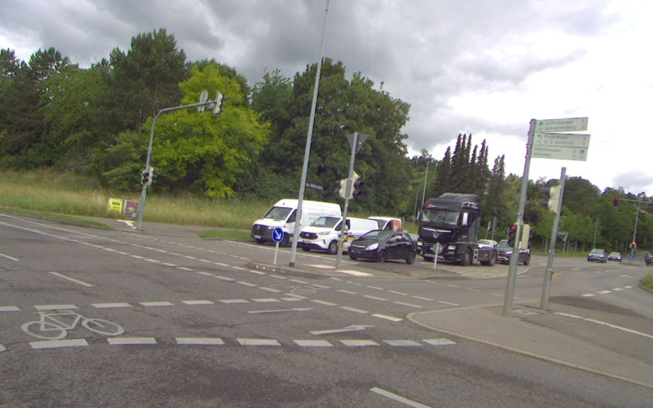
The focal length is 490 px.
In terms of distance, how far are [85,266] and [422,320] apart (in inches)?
275

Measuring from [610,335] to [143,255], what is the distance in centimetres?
1146

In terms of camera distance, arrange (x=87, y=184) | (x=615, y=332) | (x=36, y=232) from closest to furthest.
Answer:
(x=615, y=332) < (x=36, y=232) < (x=87, y=184)

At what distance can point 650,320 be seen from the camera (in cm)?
1226

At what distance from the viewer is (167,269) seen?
1119 centimetres

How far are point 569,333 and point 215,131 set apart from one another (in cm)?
3666

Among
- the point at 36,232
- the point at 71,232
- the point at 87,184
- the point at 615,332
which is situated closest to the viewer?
the point at 615,332

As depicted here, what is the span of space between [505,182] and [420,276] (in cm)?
6673

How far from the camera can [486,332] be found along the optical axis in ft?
26.3

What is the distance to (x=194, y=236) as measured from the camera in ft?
82.1

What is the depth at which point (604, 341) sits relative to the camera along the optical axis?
8.54 meters

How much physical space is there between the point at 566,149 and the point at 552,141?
296 millimetres

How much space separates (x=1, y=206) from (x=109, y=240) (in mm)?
16153

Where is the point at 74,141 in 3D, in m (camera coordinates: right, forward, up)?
(-23.90, 45.76, 5.73)

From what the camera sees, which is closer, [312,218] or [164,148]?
[312,218]

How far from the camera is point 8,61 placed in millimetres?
71327

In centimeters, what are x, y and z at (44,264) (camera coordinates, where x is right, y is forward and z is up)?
(-579, 982, -119)

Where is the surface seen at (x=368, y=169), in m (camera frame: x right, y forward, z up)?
(4.38, 51.39, 3.45)

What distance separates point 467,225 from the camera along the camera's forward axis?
1015 inches

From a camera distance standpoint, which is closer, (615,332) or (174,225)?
(615,332)

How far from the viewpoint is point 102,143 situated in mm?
42108

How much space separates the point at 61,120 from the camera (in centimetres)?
4936
